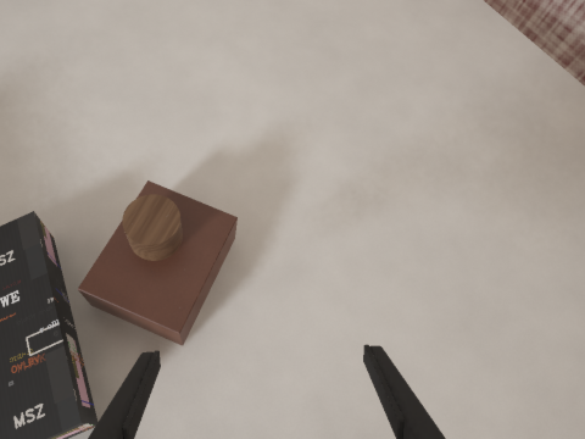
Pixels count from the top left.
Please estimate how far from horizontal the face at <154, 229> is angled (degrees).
0
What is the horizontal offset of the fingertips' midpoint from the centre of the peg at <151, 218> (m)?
0.08
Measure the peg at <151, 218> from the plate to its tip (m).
0.02
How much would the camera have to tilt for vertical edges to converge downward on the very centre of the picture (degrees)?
29
